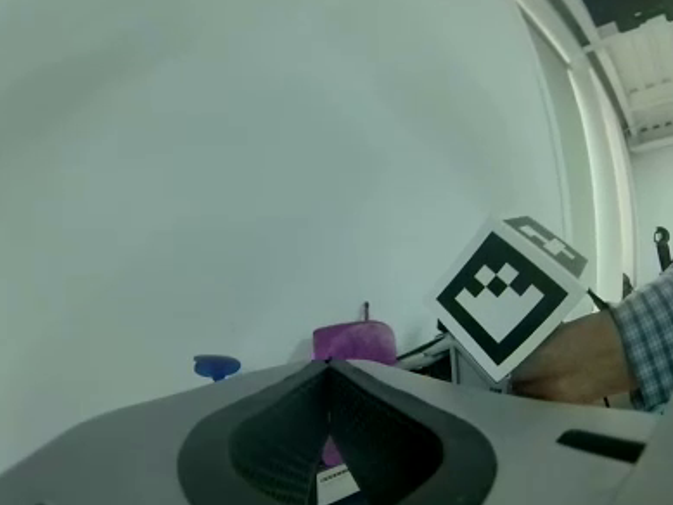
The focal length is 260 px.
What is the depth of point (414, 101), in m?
0.37
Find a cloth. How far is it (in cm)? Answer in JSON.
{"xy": [353, 341], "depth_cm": 25.0}
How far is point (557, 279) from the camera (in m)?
0.10
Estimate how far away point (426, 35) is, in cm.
40.4
